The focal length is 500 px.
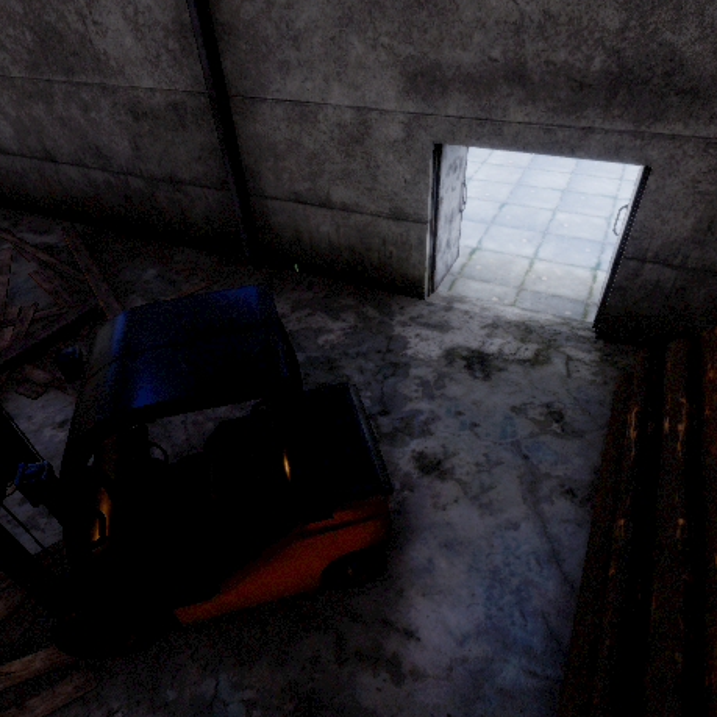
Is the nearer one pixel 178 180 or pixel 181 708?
pixel 181 708

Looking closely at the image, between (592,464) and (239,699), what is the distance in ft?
12.6

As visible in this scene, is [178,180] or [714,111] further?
[178,180]

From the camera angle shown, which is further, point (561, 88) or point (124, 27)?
point (124, 27)

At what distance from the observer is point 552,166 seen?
37.7 ft

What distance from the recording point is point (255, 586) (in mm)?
3699

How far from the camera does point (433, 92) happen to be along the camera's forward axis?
5.71 meters

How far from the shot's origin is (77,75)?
310 inches

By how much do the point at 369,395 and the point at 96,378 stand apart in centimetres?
345

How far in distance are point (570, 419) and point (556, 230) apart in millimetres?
4876

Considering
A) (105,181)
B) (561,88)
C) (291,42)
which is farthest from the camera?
(105,181)

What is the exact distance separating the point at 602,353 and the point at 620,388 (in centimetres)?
98

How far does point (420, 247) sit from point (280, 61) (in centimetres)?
282

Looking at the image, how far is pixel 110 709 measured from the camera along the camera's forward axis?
11.7ft

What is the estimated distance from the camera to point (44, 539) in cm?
470

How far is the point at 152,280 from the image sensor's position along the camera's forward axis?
8.30 m

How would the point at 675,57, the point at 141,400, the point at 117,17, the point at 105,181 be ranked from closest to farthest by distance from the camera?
the point at 141,400
the point at 675,57
the point at 117,17
the point at 105,181

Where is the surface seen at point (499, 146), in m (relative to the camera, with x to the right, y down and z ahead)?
(1.59, -2.37, 5.72)

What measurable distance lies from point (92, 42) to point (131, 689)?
26.6 ft

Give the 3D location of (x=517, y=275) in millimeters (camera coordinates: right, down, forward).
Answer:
(2564, -1300, 8019)

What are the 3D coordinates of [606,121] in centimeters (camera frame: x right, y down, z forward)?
(251, -237, 511)

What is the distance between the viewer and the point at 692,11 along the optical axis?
4372mm

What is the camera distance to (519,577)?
4138 millimetres
